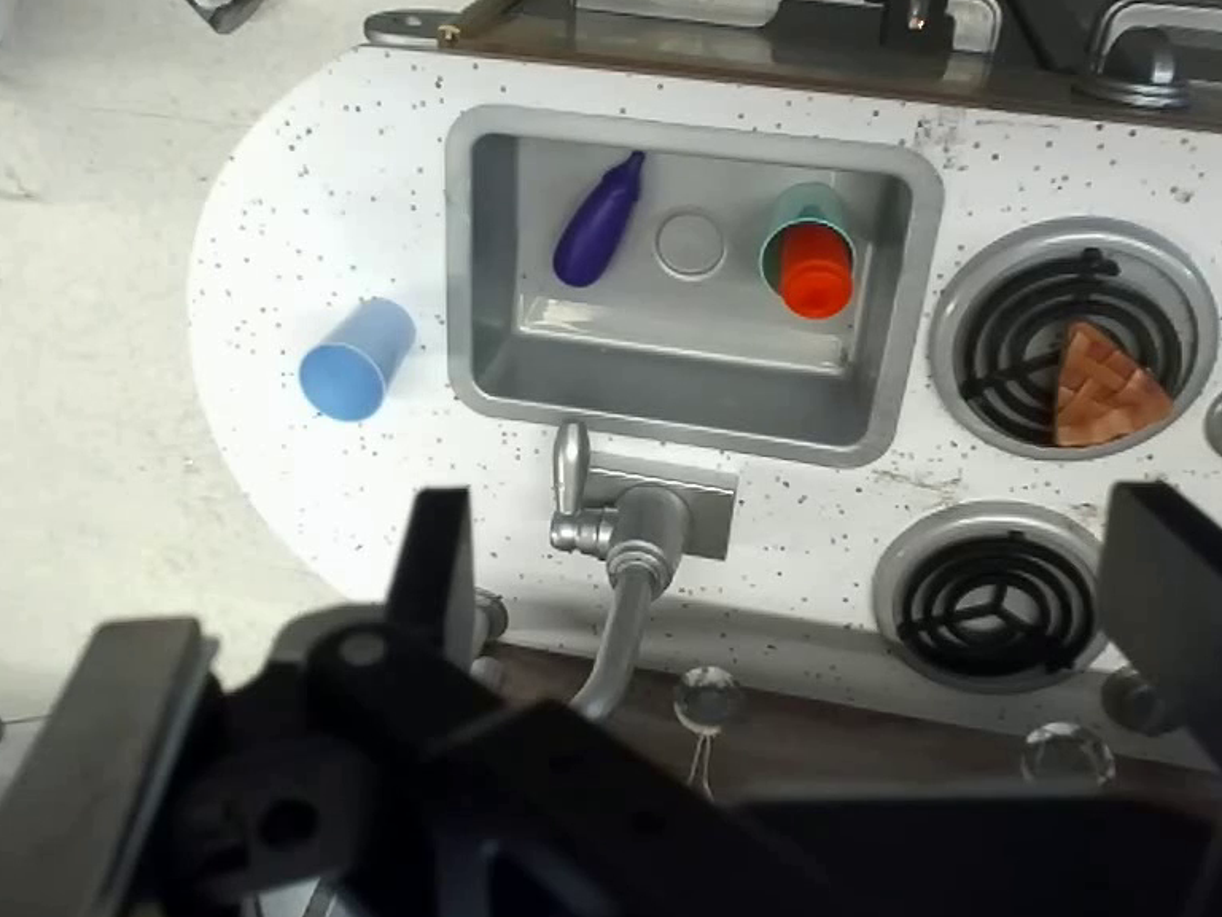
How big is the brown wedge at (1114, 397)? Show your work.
Physical size ≈ 5.6 cm
Edge pixels: (1111, 447), (1118, 340)
Apparent size = sqrt((1118 - 1111)^2 + (447 - 340)^2) = 107 px
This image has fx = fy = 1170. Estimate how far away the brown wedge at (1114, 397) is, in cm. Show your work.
Distance from the camera = focal length * physical size / apparent size = 1170 * 5.6 / 107 = 61.2 cm
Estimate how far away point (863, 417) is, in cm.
65.8
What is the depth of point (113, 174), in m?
1.449
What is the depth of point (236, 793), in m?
0.096
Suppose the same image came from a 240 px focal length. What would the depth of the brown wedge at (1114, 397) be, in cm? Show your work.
Distance from the camera = focal length * physical size / apparent size = 240 * 5.6 / 107 = 12.6 cm
